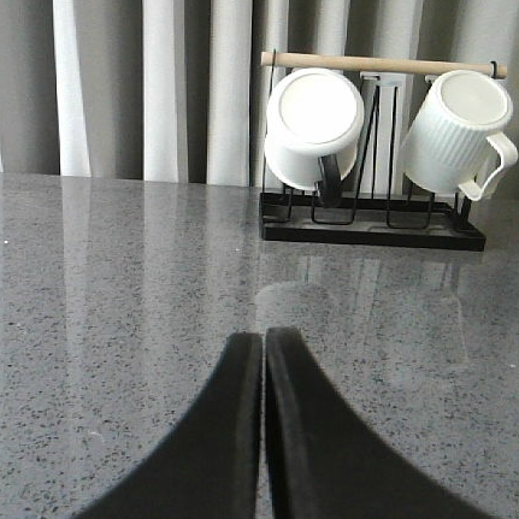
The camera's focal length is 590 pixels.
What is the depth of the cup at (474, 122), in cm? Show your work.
Actual size ≈ 11.5 cm
Opposite edges: (439, 191), (495, 81)
Apparent size = √((495 − 439)² + (191 − 81)²) = 123 px
Distance from the camera = focal length × actual size / apparent size = 590 × 11.5 / 123 = 55.2 cm
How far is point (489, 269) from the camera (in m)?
0.547
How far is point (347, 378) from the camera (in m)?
0.354
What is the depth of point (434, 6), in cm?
74.2
